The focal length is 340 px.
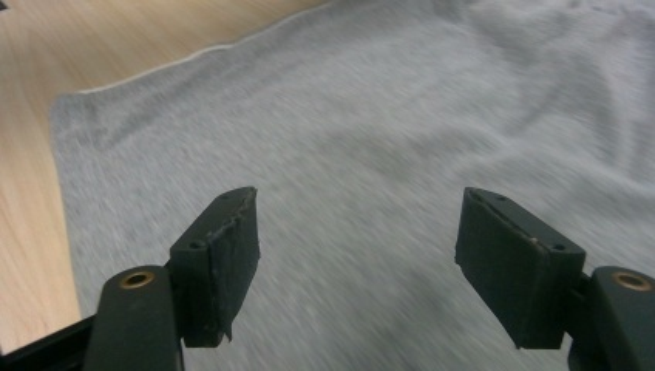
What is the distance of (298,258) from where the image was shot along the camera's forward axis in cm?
14.3

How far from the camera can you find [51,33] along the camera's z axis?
26.4cm

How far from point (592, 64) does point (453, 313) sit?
194 millimetres

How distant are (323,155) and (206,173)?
6.2 cm

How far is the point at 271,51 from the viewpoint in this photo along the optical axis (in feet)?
0.778

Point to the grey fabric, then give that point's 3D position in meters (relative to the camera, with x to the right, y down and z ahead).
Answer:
(371, 116), at (0.026, -0.040, 0.192)

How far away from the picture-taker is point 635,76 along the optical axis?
202 millimetres

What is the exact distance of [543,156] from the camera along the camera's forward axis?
0.545 ft

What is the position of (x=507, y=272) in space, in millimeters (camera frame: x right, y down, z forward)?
(42, 20, 78)

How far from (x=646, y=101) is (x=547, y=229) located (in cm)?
18.5

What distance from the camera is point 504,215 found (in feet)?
0.267

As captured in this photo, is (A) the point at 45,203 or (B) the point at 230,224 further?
(A) the point at 45,203

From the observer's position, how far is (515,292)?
0.075 metres

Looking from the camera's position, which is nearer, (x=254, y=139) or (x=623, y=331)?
(x=623, y=331)

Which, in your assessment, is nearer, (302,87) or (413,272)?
(413,272)

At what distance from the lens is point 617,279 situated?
0.063 metres

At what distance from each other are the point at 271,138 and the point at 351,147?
0.045 meters

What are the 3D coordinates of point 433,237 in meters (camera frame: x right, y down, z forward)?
(0.046, 0.022, 0.145)
